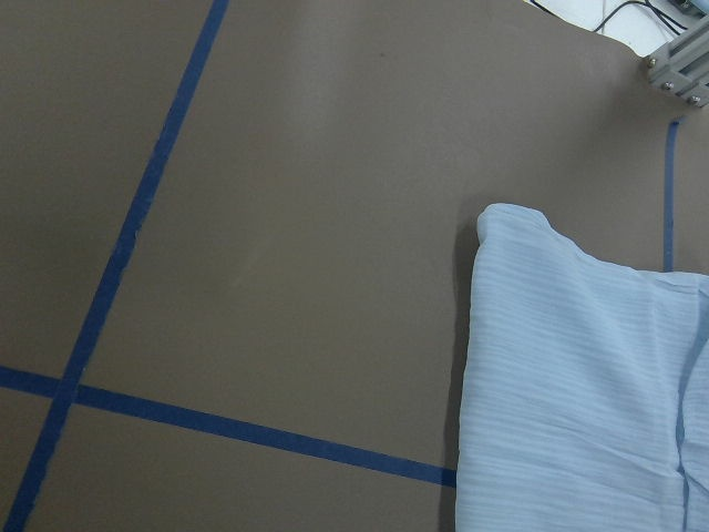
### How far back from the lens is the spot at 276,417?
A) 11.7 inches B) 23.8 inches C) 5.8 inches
A

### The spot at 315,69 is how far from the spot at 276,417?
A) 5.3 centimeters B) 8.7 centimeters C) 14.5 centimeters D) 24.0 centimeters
D

